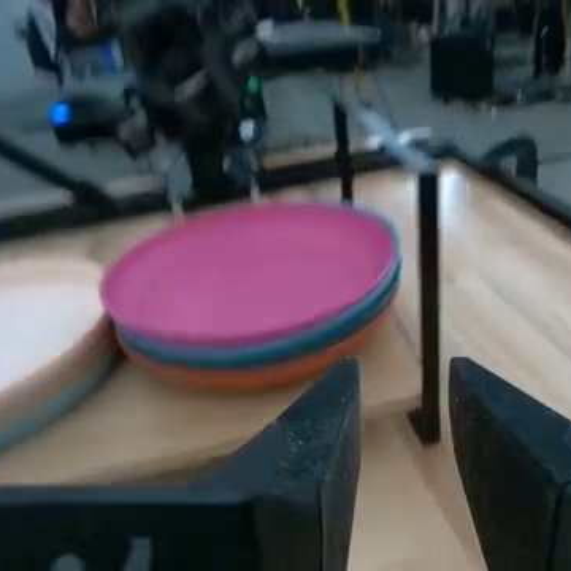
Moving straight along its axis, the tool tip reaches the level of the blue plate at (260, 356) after 6.0 inches.
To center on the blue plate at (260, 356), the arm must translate left.
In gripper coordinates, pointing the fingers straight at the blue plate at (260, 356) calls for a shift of 2.6 inches left and 3.0 inches down.
